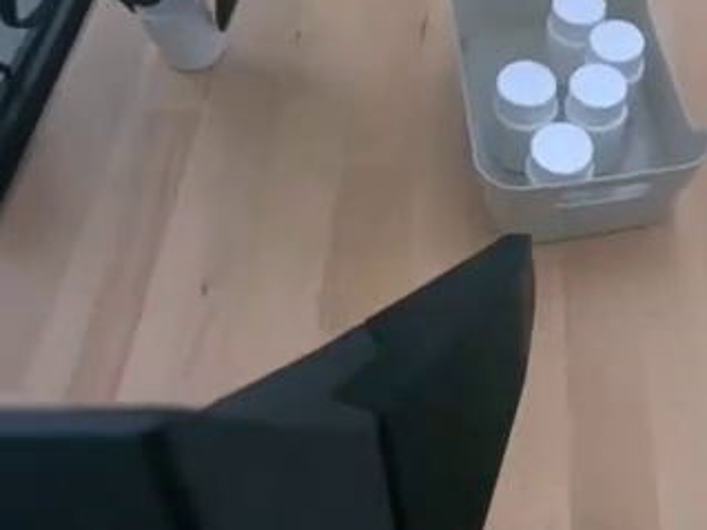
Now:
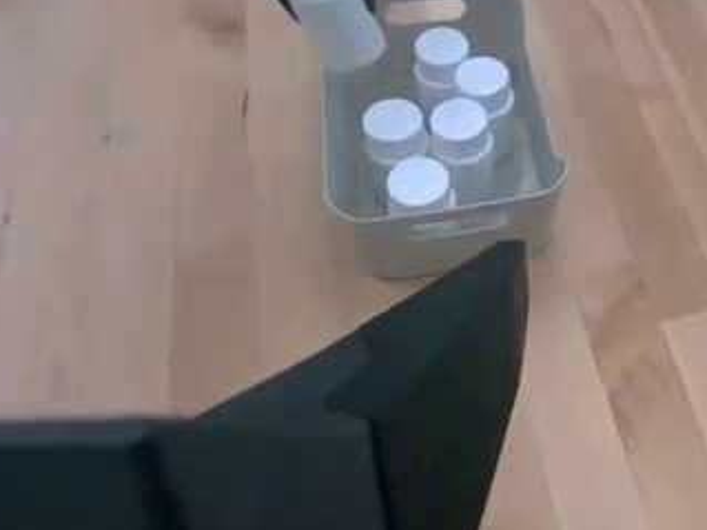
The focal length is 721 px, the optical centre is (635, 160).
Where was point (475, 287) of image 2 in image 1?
on the gripper
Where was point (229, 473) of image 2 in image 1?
on the gripper
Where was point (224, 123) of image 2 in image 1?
[404, 40]
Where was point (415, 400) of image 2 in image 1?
on the gripper
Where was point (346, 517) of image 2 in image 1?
on the gripper
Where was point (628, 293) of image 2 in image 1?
out of view
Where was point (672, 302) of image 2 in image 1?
out of view
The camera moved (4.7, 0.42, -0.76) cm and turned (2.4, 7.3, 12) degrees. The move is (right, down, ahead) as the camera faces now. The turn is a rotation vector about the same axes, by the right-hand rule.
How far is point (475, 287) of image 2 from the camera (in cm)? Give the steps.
Match in image 1: it moves with the camera, so can't triangulate
Estimated depth ≈ 8.6 cm
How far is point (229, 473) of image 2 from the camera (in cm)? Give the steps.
Match in image 1: it moves with the camera, so can't triangulate
Estimated depth ≈ 4.0 cm
